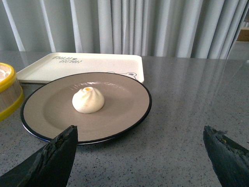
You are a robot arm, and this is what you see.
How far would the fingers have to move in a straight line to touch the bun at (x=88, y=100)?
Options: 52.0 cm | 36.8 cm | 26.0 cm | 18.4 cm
18.4 cm
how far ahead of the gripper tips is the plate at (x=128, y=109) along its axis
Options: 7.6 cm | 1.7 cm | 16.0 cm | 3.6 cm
16.0 cm
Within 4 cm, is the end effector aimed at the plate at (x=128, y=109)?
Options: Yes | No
No
